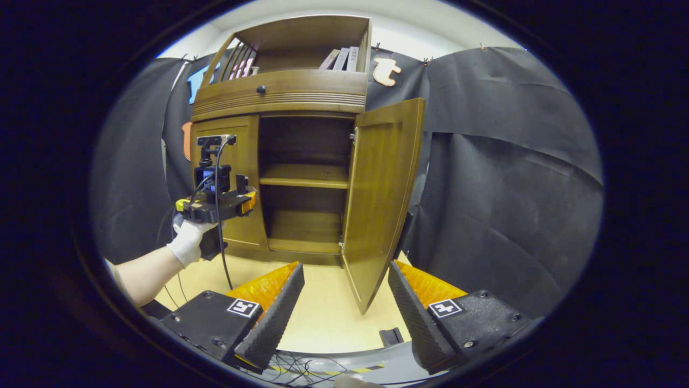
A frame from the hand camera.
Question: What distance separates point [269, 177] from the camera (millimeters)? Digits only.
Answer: 421

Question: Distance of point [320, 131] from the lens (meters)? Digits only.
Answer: 0.607

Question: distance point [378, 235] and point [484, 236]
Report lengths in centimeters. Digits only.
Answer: 55.4

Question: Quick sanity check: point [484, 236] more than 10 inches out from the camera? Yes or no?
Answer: Yes

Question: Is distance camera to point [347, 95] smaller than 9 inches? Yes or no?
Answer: No

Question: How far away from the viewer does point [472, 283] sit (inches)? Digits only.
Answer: 18.4

